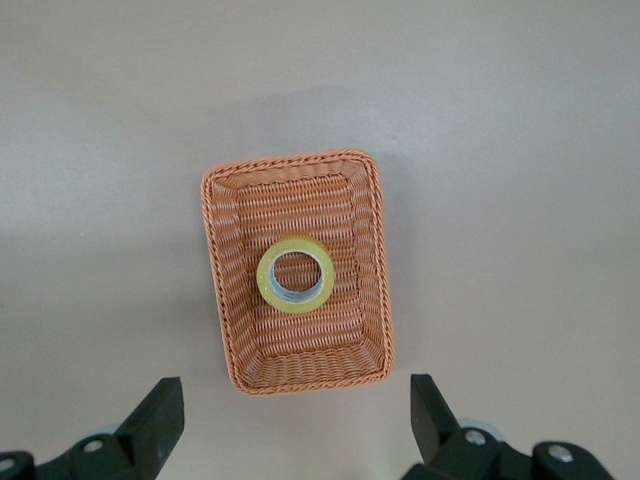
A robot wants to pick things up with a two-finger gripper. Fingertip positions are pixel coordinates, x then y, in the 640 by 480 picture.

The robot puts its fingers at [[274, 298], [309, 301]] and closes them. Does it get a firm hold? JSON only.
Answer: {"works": false, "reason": "too_narrow"}

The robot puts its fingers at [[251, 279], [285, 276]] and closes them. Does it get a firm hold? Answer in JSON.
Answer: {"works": true}

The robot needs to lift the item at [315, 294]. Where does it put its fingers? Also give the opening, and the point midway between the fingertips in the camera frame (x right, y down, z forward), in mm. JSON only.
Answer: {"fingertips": [[254, 259], [280, 267]], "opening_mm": 40, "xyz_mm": [-81, 33, 580]}

